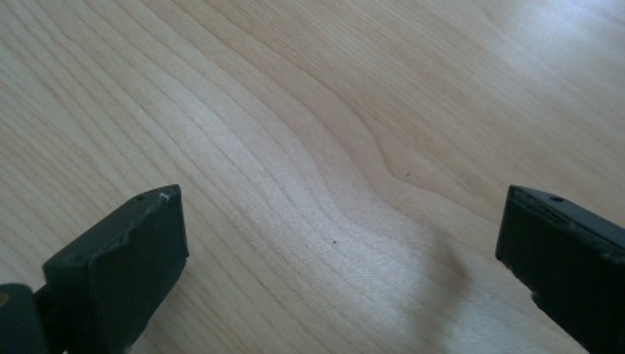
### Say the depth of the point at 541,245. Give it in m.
Its depth is about 0.073 meters.

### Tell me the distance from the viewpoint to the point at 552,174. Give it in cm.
The depth is 12.7 centimeters.

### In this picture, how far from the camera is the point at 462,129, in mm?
About 133 millimeters from the camera.

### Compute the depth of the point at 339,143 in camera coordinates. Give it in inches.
4.9 inches.

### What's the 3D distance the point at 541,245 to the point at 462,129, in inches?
Straight line: 2.8 inches.

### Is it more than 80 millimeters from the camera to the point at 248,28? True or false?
True.

